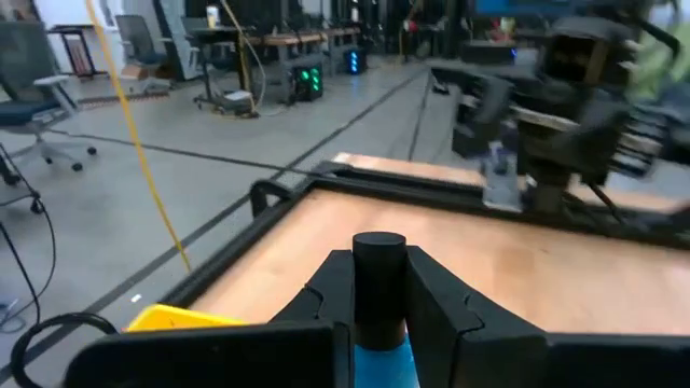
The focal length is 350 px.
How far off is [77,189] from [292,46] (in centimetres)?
338.3

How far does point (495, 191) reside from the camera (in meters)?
0.55

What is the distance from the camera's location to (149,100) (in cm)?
485.4

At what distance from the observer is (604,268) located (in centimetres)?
41.7

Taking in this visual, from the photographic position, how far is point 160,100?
479.6 cm

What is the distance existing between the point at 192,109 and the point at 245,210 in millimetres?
2844

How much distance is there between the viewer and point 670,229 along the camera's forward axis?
1.471ft

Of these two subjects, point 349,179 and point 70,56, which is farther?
point 70,56

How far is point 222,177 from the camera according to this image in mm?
2647

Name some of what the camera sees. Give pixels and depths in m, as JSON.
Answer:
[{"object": "blue bottle", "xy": [380, 322], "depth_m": 0.094}]

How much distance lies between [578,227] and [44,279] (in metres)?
2.10

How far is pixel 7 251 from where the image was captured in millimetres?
1805

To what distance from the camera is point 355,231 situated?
0.49m

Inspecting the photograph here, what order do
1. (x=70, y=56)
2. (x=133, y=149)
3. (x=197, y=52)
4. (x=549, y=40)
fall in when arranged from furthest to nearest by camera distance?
(x=70, y=56)
(x=197, y=52)
(x=133, y=149)
(x=549, y=40)

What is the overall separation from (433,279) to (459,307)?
14 mm

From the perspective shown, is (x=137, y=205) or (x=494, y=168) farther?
(x=137, y=205)

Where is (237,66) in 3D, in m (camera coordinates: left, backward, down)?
(1.412, -4.452, -1.683)

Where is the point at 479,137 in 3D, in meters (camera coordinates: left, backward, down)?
(-0.117, -0.310, -0.054)
